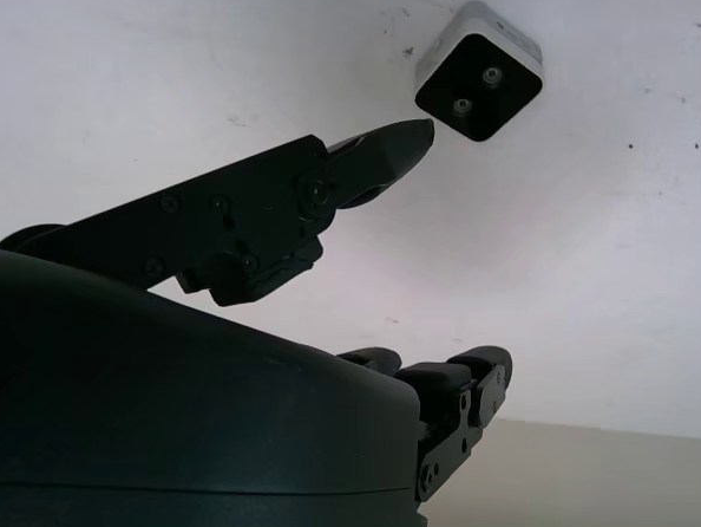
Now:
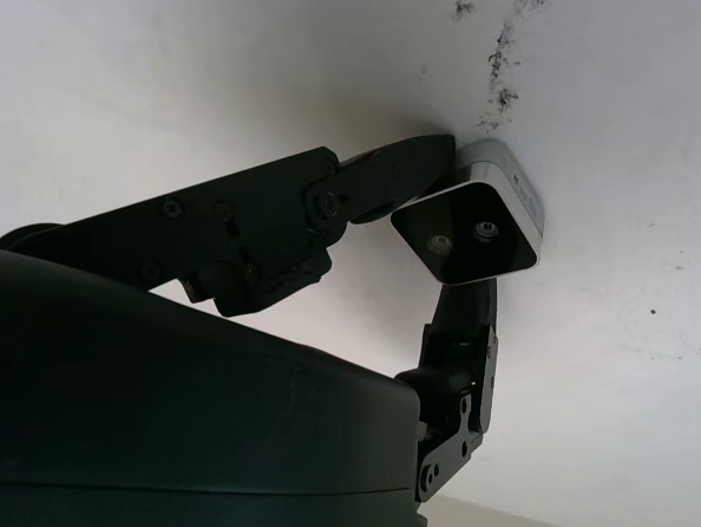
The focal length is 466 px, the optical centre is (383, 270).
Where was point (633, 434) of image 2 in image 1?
[627, 292]
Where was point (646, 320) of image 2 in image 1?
[624, 157]
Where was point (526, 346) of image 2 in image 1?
[524, 211]
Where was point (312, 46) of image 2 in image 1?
out of view
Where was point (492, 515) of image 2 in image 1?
[509, 426]
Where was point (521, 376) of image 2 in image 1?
[522, 247]
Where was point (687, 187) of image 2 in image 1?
[643, 4]
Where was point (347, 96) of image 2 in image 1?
out of view
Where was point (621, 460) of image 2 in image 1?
[620, 326]
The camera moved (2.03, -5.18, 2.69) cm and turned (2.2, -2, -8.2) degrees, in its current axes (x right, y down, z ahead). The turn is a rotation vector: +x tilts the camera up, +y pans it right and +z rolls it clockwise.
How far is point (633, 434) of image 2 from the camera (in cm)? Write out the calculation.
In image 1: (627, 292)
Lens distortion: small
With the camera's turn undone = (627, 292) rotated by (-2.2, 2, 8.2) degrees = (642, 347)
Shift in y = 347 - 434 = -87 px
Pixels from centre = 347 - 270 = 77 px
Depth = (focal length · move down - pixels from centre · move ahead) / shift = (466 · (-5.18) - 77 · 2.69) / (-87) = (-2413.88 - 207.13) / (-87) = -2621.01 / (-87) = 30.1 cm
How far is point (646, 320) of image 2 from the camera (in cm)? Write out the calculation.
In image 1: (624, 157)
Lens distortion: small
With the camera's turn undone = (624, 157) rotated by (-2.2, 2, 8.2) degrees = (656, 211)
Shift in y = 211 - 320 = -109 px
Pixels from centre = 211 - 270 = -59 px
Depth = (focal length · move down - pixels from centre · move ahead) / shift = (466 · (-5.18) - (-59) · 2.69) / (-109) = (-2413.88 - (-158.71)) / (-109) = -2255.17 / (-109) = 20.7 cm
